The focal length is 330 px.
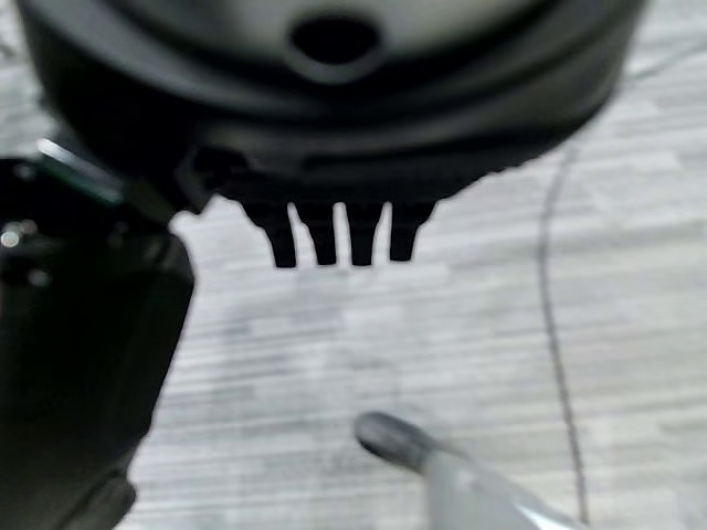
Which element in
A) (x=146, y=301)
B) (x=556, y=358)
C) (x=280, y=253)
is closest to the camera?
(x=146, y=301)

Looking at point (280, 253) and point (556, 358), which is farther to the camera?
point (556, 358)

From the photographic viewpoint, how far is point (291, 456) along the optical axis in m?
0.58

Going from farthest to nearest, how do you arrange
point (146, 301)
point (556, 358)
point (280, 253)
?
point (556, 358)
point (280, 253)
point (146, 301)

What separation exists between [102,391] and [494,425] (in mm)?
604

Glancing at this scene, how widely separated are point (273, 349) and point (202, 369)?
0.458ft

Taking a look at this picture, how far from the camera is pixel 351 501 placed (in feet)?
1.81

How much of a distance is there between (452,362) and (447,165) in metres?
0.57

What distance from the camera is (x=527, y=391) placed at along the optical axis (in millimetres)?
560

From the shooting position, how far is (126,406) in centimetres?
7.1

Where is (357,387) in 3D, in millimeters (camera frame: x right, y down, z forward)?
(8, 196, 591)

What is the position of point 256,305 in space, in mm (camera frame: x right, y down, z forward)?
(-186, 56, 643)

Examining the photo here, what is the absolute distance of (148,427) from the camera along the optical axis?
81 mm

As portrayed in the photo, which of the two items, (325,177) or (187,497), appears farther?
(187,497)

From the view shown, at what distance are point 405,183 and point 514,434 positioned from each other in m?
0.60

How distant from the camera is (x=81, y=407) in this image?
6.5 cm

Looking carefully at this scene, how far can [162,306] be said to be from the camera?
0.07 m

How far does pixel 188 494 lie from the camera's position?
0.58 m

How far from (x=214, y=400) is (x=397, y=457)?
1.113 feet

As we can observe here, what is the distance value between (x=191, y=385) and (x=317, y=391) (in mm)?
239

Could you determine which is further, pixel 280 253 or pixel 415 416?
pixel 415 416

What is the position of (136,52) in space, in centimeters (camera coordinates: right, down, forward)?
(-3.1, -3.2, 4.7)

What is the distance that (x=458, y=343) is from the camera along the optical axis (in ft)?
1.94
